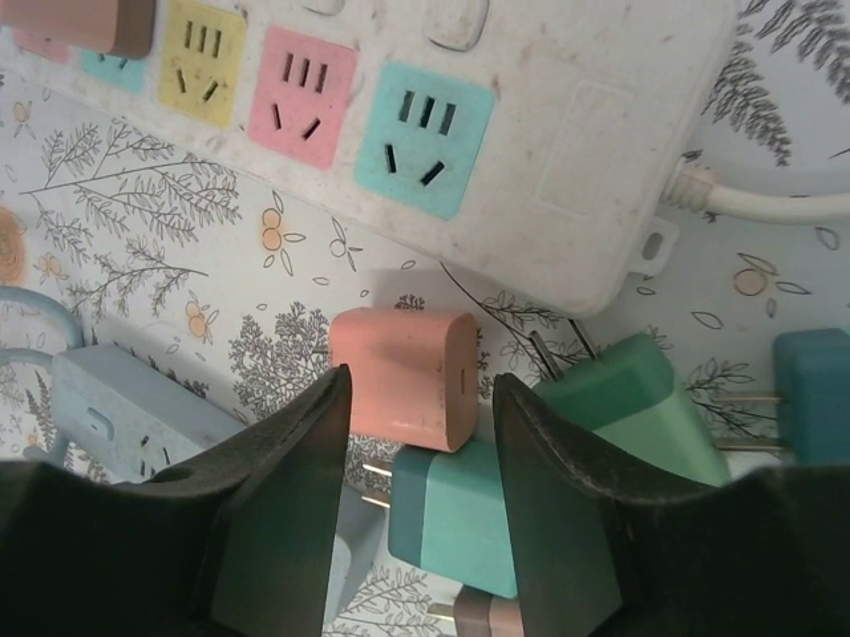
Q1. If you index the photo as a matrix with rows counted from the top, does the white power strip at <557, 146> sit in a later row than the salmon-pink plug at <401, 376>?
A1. no

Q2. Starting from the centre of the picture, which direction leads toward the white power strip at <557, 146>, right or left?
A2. right

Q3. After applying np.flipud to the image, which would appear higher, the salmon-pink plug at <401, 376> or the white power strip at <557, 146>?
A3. the salmon-pink plug

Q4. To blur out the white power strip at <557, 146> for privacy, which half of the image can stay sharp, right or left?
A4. left

